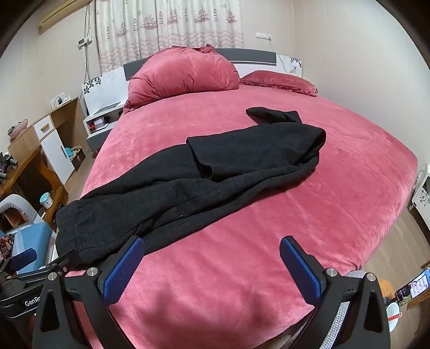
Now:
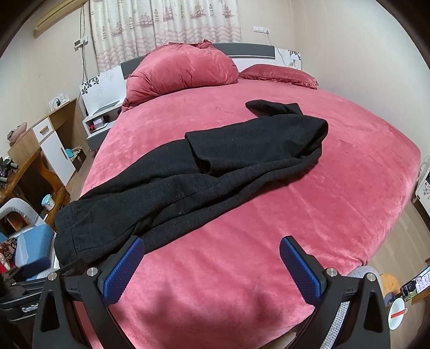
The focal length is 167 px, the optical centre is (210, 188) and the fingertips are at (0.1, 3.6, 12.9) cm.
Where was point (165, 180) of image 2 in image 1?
[167, 183]
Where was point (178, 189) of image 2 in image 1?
[180, 193]
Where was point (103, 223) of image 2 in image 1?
[104, 224]
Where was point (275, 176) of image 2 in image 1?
[272, 183]
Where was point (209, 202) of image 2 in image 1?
[209, 206]
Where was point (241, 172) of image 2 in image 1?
[241, 178]
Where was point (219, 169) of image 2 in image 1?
[220, 175]
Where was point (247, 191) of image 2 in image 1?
[246, 197]
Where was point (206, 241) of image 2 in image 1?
[206, 243]
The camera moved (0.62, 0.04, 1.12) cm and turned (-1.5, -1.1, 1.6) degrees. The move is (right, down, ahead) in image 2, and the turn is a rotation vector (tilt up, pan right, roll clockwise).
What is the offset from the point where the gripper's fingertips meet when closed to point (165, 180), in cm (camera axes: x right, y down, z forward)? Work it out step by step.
Same point in image 1: (167, 183)
Lens distortion: small
Without the rotation = (167, 183) rotated by (1.5, 1.1, -1.6) degrees = (170, 180)
Parallax in x = 170 - 165 = 5 px, too small to triangulate
Depth ≈ 26.6 cm
Right of the camera ≈ -7.4 cm
Down from the camera ≈ -1.3 cm
Offset = (right, down, depth) - fingertips = (-7.4, -1.3, 26.6) - (0.1, 3.6, 12.9) = (-7.5, -4.9, 13.7) cm
Would the fingertips close on that exact spot? no
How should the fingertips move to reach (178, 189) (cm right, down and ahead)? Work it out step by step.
Same point in image 1: (180, 193)
Lens distortion: small
Without the rotation = (180, 193) rotated by (1.5, 1.1, -1.6) degrees = (183, 189)
Parallax in x = 183 - 178 = 5 px, too small to triangulate
Depth ≈ 26.1 cm
Right of the camera ≈ -5.1 cm
Down from the camera ≈ 0.3 cm
Offset = (right, down, depth) - fingertips = (-5.1, 0.3, 26.1) - (0.1, 3.6, 12.9) = (-5.2, -3.3, 13.2) cm
Would the fingertips close on that exact spot? no
